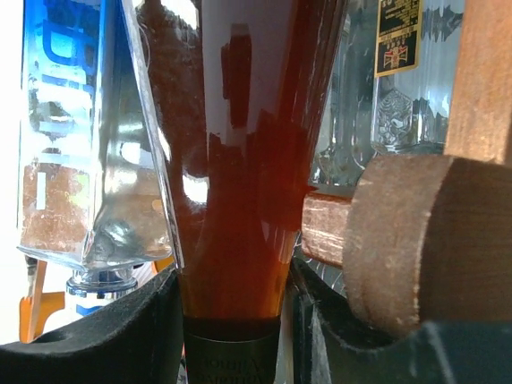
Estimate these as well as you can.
- How far are the tips of the gripper jaws from the bottle at [233, 55]?
- 9.0 centimetres
